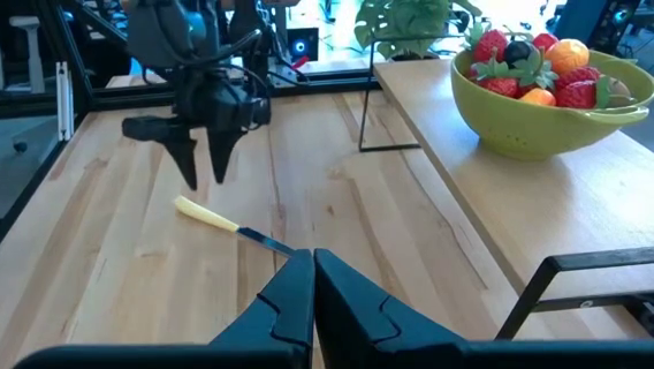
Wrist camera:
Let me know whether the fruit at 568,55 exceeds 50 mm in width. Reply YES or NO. NO
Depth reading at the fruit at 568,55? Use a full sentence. Along the camera's viewing axis, the fruit at 568,55 is 289 mm out.
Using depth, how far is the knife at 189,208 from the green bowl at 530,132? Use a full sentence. Taking depth into account, the knife at 189,208 and the green bowl at 530,132 are 398 mm apart.
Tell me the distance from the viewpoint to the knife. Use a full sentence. From where the picture was taken, the knife is about 515 mm away.
